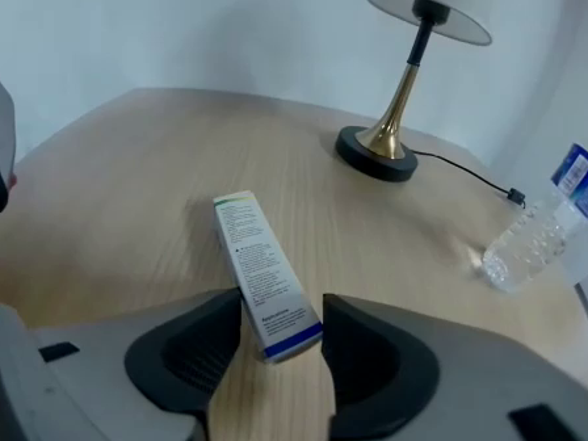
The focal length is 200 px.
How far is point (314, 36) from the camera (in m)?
0.356
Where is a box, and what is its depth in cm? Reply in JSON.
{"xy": [261, 264], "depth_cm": 10.8}
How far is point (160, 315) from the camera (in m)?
0.060
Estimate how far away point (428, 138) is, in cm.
44.3
